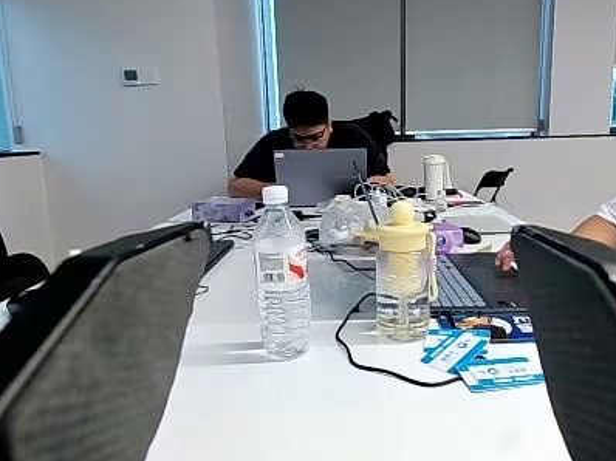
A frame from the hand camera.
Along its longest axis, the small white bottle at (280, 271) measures 23.0 centimeters.
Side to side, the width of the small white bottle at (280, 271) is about 6.5 centimeters.
